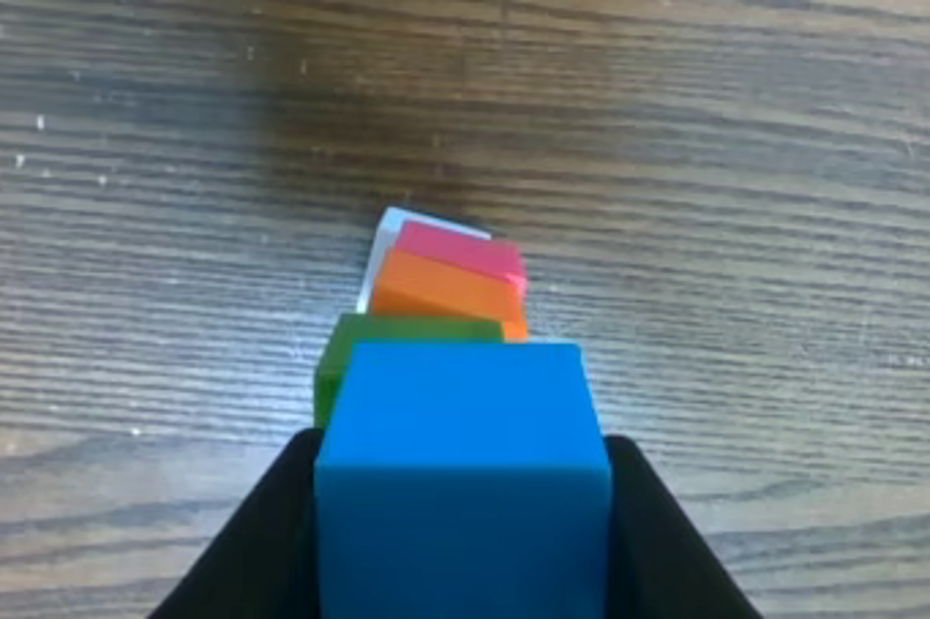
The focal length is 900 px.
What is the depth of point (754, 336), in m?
0.22
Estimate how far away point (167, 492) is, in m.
0.23
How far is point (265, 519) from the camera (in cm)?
8.0
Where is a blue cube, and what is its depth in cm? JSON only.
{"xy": [465, 475], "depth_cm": 8.0}
